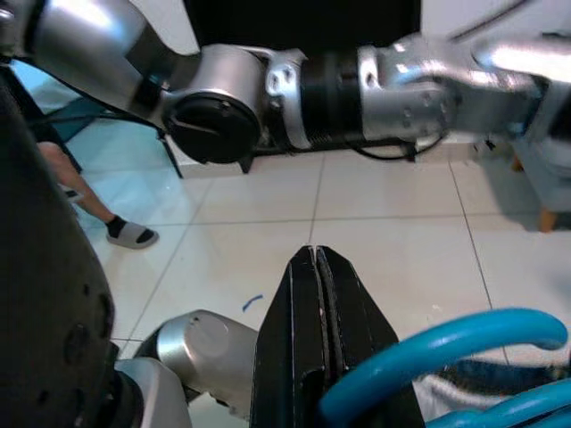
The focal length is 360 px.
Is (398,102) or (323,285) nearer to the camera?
(323,285)

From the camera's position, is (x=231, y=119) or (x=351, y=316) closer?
(x=351, y=316)

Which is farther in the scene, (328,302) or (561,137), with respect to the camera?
(561,137)

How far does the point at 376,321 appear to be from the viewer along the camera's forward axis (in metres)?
0.07

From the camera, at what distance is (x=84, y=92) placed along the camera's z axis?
243 mm

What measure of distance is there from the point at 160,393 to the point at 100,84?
9.87 inches

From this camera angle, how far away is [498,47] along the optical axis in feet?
0.71

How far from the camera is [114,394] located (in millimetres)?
278

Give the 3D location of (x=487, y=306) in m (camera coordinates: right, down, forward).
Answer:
(0.548, 0.264, 0.973)

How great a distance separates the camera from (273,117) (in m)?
0.25

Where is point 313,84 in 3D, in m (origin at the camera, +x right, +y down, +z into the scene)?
(0.019, -0.081, 0.236)

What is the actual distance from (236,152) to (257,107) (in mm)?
35

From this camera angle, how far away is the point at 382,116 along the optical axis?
0.765 ft

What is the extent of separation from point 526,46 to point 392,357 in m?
0.23

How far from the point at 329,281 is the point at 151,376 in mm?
297

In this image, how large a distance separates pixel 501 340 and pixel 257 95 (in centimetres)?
20.9

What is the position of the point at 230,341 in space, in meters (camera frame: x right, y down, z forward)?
(-0.061, 0.150, 0.408)

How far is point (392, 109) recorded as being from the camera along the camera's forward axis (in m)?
0.23

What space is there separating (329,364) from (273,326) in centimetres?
1.4

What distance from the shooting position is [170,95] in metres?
0.24

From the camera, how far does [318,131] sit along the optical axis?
0.25 metres
